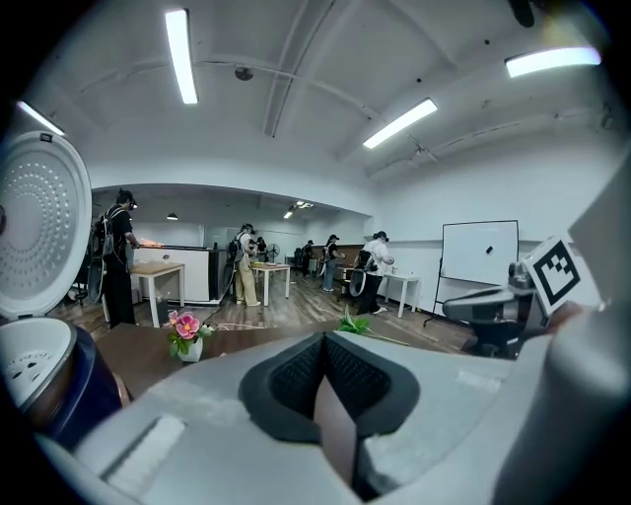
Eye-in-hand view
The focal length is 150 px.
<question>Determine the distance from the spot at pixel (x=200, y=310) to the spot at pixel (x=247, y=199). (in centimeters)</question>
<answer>I get 433.6 centimeters.</answer>
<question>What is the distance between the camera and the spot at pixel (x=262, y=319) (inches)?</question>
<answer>About 81.7 inches.</answer>
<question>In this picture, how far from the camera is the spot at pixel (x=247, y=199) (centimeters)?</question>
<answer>497.4 centimeters or so.</answer>
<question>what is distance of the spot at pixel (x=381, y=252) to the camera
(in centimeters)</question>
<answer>Approximately 236.2 centimeters.</answer>
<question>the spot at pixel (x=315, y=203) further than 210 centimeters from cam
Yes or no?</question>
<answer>yes</answer>
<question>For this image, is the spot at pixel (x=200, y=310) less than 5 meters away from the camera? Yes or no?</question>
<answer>yes</answer>
